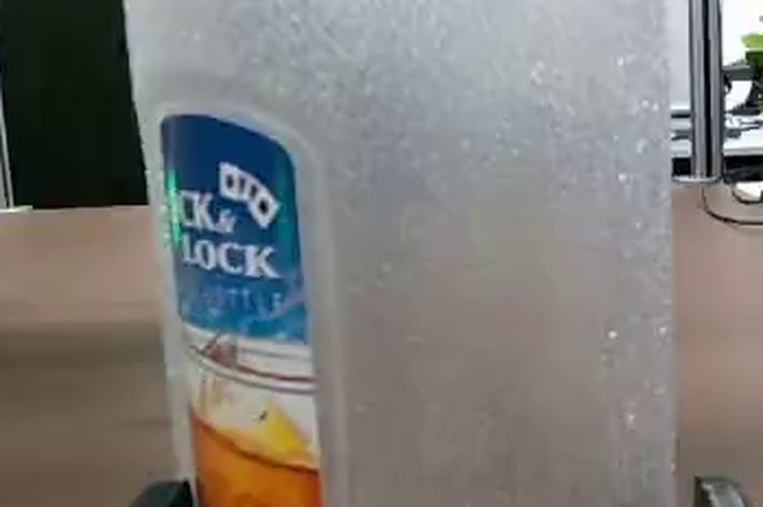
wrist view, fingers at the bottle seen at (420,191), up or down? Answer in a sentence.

From the wrist cam's viewpoint, getting the tool on the bottle seen at (420,191) means going up.

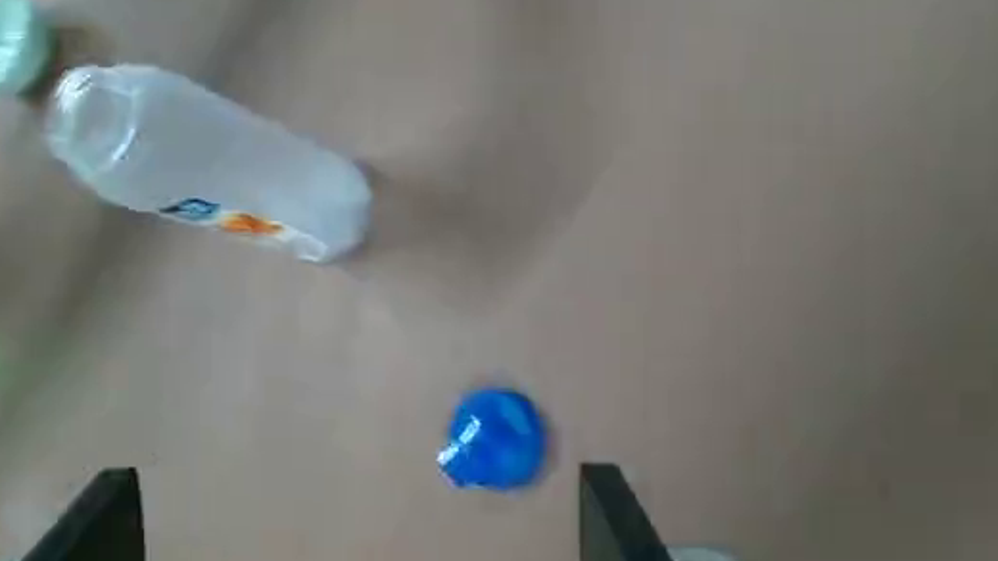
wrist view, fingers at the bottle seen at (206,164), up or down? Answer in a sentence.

From the wrist cam's viewpoint, getting the tool on the bottle seen at (206,164) means going up.

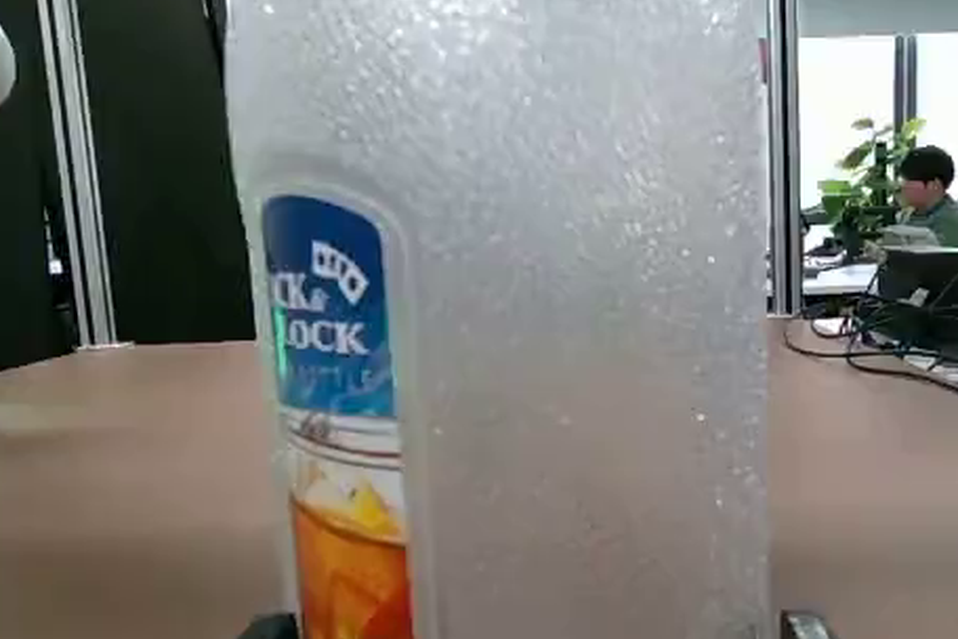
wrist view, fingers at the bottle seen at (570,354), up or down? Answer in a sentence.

From the wrist cam's viewpoint, getting the tool on the bottle seen at (570,354) means going up.

